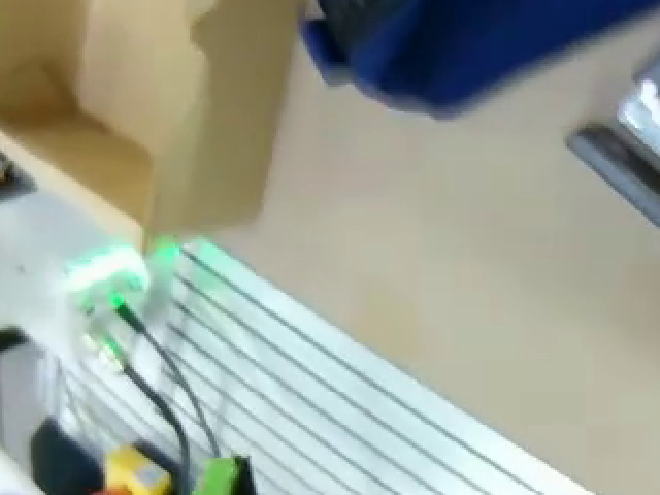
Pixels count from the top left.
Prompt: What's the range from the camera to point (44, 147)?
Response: Approximately 43.2 cm

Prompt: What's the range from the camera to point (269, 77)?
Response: Approximately 38.2 cm

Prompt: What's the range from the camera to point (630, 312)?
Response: Approximately 31.7 cm

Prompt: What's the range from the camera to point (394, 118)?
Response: Approximately 36.5 cm

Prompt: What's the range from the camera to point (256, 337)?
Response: Approximately 67.1 cm

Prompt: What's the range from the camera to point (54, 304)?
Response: Approximately 67.3 cm

